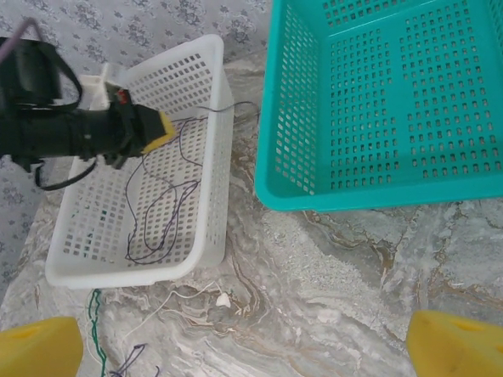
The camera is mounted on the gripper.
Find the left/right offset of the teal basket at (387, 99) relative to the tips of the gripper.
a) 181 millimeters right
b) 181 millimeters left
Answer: a
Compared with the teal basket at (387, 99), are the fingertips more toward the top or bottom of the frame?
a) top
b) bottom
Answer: b
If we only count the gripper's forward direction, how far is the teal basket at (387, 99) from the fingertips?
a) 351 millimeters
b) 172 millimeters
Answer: a
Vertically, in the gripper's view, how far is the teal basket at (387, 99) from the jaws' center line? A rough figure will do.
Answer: 15 millimeters up
